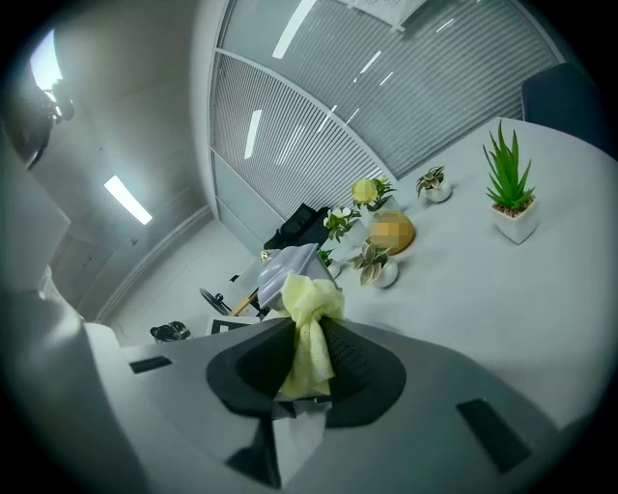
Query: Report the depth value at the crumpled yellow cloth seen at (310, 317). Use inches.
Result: It's 3.9 in away.
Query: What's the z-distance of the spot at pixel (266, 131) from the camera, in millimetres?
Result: Depth: 915 mm.
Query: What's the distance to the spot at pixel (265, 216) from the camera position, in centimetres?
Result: 183.6 cm, roughly.
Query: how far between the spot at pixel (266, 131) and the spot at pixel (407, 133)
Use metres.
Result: Around 0.941 m, point to point.
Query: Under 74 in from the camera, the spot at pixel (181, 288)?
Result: no
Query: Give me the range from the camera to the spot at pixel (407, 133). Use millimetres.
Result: It's 500 mm away.
